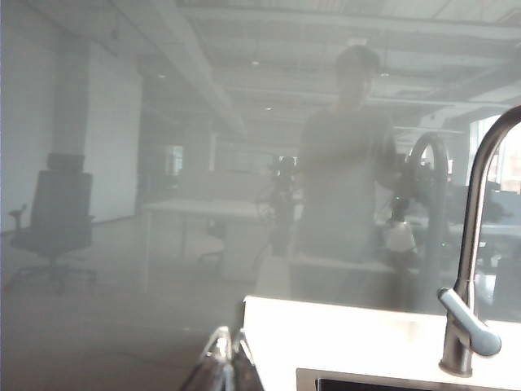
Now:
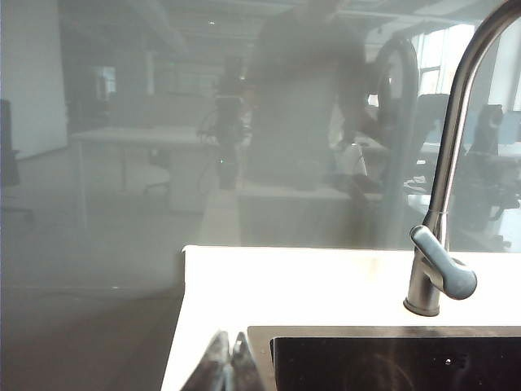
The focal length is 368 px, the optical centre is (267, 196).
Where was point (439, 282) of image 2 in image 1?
[466, 341]
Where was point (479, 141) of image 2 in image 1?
[506, 221]
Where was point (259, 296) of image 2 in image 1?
[306, 347]
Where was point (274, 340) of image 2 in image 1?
[319, 380]
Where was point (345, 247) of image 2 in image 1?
[385, 310]
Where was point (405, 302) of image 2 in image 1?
[440, 364]
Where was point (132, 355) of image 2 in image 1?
out of view
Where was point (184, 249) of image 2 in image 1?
[244, 300]
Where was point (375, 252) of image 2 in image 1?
[413, 317]
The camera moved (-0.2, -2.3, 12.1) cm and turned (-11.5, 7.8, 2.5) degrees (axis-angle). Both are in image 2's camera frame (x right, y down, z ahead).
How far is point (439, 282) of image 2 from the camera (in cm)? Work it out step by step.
In image 1: (466, 341)
Lens distortion: small
With the camera's turn undone = (466, 341) rotated by (11.5, -7.8, -2.5) degrees = (401, 248)
Disparity in x = 401 − 439 = -38 px
Pixels from centre = 401 − 267 = 134 px
Depth = (focal length × move right − pixels from centre × move ahead) / disparity = (368 × (-0.2) − 134 × 12.1) / (-38) = (-73.6 − 1621.4) / (-38) = -1695 / (-38) = 44.6 cm
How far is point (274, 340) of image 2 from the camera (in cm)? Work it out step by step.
In image 1: (319, 380)
Lens distortion: small
With the camera's turn undone = (319, 380) rotated by (11.5, -7.8, -2.5) degrees = (272, 292)
Disparity in y = 292 − 340 = -48 px
Pixels from centre = 292 − 196 = 96 px
Depth = (focal length × move down − pixels from centre × move ahead) / disparity = (368 × (-2.3) − 96 × 12.1) / (-48) = (-846.4 − 1161.6) / (-48) = -2008 / (-48) = 41.8 cm
